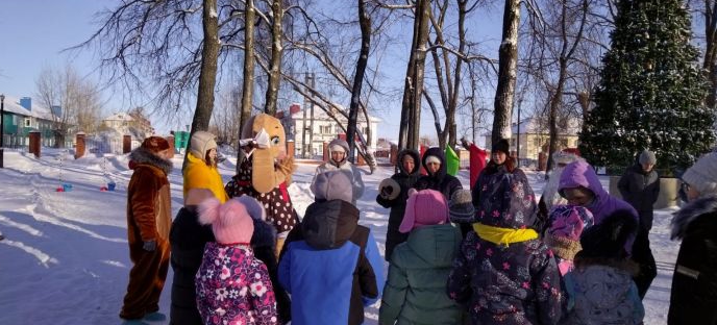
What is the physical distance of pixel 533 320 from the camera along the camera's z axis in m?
2.92

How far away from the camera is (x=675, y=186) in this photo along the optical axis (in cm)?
1367

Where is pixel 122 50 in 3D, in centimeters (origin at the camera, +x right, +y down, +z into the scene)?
(-562, -267, 1233)

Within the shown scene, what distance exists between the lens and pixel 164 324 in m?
4.62

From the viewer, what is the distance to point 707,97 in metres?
18.3

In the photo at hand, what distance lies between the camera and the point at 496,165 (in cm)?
631

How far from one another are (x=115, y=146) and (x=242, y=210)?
43.0 meters

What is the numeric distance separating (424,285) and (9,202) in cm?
1218

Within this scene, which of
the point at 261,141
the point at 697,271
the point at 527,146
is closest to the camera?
the point at 697,271

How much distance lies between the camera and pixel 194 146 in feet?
15.0

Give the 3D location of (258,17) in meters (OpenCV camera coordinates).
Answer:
(-3.11, -4.55, 16.21)

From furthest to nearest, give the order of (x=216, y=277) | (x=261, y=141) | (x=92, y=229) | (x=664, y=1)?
(x=664, y=1) > (x=92, y=229) > (x=261, y=141) > (x=216, y=277)

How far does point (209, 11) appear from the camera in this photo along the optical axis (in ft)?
32.0

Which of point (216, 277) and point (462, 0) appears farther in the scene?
point (462, 0)

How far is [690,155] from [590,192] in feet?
48.8

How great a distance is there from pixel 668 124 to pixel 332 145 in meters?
14.2

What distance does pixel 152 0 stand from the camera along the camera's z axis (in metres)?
12.0

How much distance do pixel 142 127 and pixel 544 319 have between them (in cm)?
5514

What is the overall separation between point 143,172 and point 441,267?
279 cm

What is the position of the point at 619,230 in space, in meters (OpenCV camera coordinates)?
(1.53, 0.40, 3.04)

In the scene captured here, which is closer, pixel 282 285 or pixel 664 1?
pixel 282 285

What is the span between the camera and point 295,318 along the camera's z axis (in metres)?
3.11
